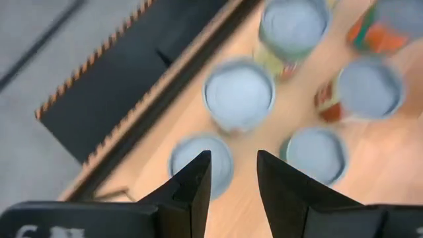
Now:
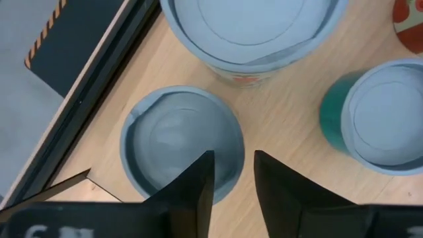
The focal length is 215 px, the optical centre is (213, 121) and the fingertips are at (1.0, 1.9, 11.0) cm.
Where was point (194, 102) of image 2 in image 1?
[209, 143]
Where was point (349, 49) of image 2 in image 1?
[289, 120]
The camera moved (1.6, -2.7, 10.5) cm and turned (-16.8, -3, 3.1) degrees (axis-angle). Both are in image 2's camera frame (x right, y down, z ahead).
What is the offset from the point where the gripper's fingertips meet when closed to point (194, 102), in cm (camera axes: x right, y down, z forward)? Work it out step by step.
In image 1: (209, 143)
Lens distortion: small
Corrected for the turn = (209, 143) rotated by (16.8, 3, -3.1) degrees = (220, 79)
Shift in x = 220 - 194 = 26 px
Pixels from centre = 220 - 213 = 7 px
Depth = (focal length * move right - pixels from centre * move ahead) / shift = (215 * 1.6 - 7 * 10.5) / 26 = (344 - 73.5) / 26 = 270.5 / 26 = 10.4 cm
Right of the camera = (x - centre x) * depth / focal length = (194 - 213) * 10.4 / 215 = -0.9 cm
Down from the camera = (y - centre y) * depth / focal length = (102 - 121) * 10.4 / 215 = -0.9 cm
Offset = (right, down, depth) - fingertips = (-0.9, -0.9, 10.4) - (1.0, 1.9, 11.0) = (-1.9, -2.8, -0.6) cm
Between the fingers? no
